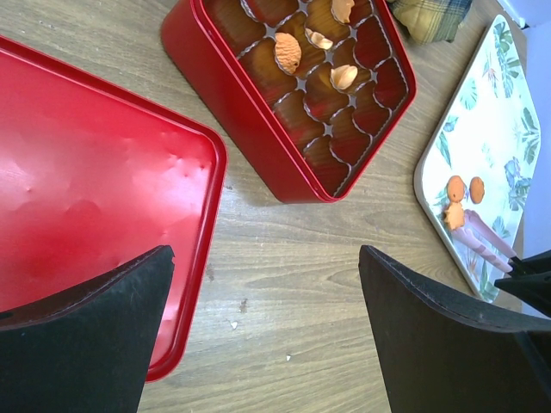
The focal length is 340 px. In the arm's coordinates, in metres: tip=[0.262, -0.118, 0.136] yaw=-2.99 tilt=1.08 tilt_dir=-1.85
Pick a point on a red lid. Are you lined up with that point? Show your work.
Red lid: pixel (109, 176)
Spot straight below the gripper: (167, 245)
Error right in the image ≈ -0.041 m
Error up in the image ≈ 0.046 m
Image right, in the arm's axes = (cos(yaw), sin(yaw)) = (cos(-2.99), sin(-2.99)) = (-0.989, -0.151)
Image up, in the arm's axes = (-sin(yaw), cos(yaw)) = (0.151, -0.989)
Move = error right × image right + error up × image up = -0.041 × (-0.989, -0.151) + 0.046 × (0.151, -0.989) = (0.047, -0.039) m
New position = tip + move = (0.262, -0.118) + (0.047, -0.039) = (0.309, -0.157) m
Length of the move = √(0.047² + (-0.039)²) = 0.061 m
Lined up (within 0.02 m)? 0.061 ≥ 0.02, so no
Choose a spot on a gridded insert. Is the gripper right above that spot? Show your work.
Gridded insert: pixel (328, 146)
Spot straight below the gripper: (167, 245)
Error right in the image ≈ 0.121 m
Error up in the image ≈ 0.081 m
Image right, in the arm's axes = (cos(yaw), sin(yaw)) = (cos(-2.99), sin(-2.99)) = (-0.989, -0.151)
Image up, in the arm's axes = (-sin(yaw), cos(yaw)) = (0.151, -0.989)
Move = error right × image right + error up × image up = 0.121 × (-0.989, -0.151) + 0.081 × (0.151, -0.989) = (-0.107, -0.098) m
New position = tip + move = (0.262, -0.118) + (-0.107, -0.098) = (0.155, -0.216) m
Length of the move = √((-0.107)² + (-0.098)²) = 0.145 m
Lined up (within 0.02 m)? 0.145 ≥ 0.02, so no
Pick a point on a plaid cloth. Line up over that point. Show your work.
Plaid cloth: pixel (431, 21)
Spot straight below the gripper: (167, 245)
Error right in the image ≈ 0.299 m
Error up in the image ≈ 0.262 m
Image right, in the arm's axes = (cos(yaw), sin(yaw)) = (cos(-2.99), sin(-2.99)) = (-0.989, -0.151)
Image up, in the arm's axes = (-sin(yaw), cos(yaw)) = (0.151, -0.989)
Move = error right × image right + error up × image up = 0.299 × (-0.989, -0.151) + 0.262 × (0.151, -0.989) = (-0.256, -0.304) m
New position = tip + move = (0.262, -0.118) + (-0.256, -0.304) = (0.006, -0.422) m
Length of the move = √((-0.256)² + (-0.304)²) = 0.397 m
Lined up already (within 0.02 m)? 0.397 ≥ 0.02, so no
